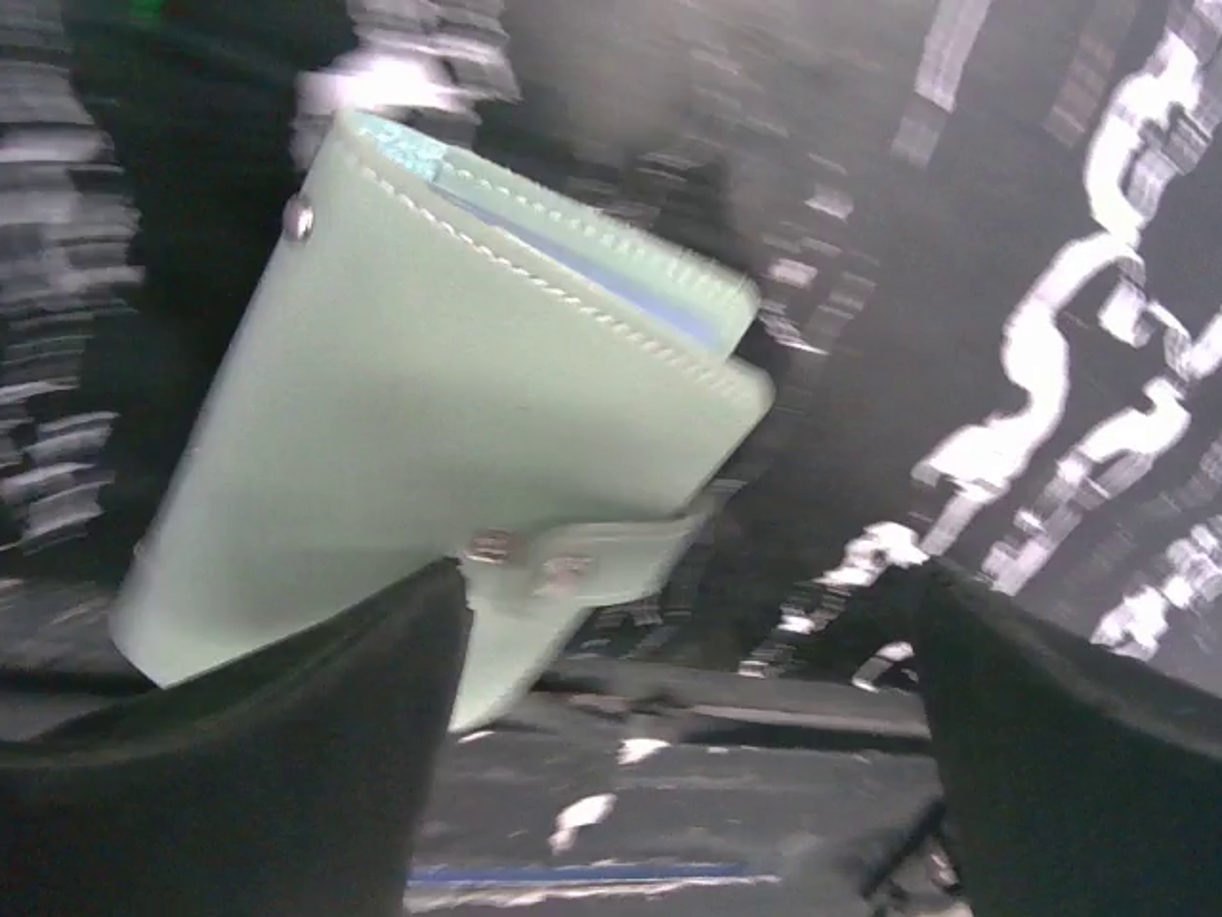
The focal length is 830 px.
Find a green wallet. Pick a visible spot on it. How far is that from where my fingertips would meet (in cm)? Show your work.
Where the fingertips would meet: pixel (686, 573), depth: about 14.9 cm
Green wallet: pixel (484, 402), depth: about 12.7 cm
Forward = object depth - fingertip depth = 12.7 - 14.9 = -2.2 cm
Right of the fingertips: about -3.1 cm
Down from the fingertips: about -2.9 cm
Distance = sqrt(forward^2 + right^2 + down^2) = sqrt((-2.2)^2 + (-3.1)^2 + (-2.9)^2) = 4.8 cm
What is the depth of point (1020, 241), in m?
0.162
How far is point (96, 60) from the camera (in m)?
0.106
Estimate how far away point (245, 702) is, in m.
0.082
